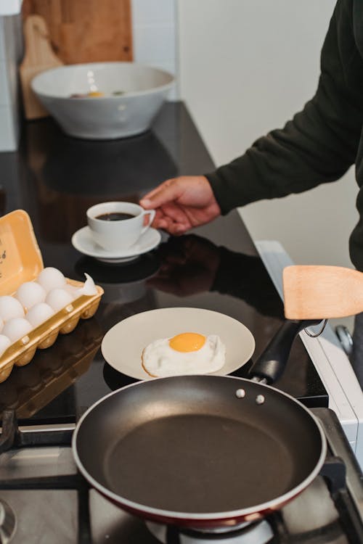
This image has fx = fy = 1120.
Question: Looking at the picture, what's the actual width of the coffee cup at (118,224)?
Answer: about 10 cm

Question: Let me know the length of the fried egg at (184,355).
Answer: about 11 cm

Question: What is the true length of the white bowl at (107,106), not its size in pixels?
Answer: about 28 cm

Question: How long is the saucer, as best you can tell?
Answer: about 14 cm

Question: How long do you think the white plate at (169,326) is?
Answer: about 20 cm

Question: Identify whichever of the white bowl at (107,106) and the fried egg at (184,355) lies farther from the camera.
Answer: the white bowl

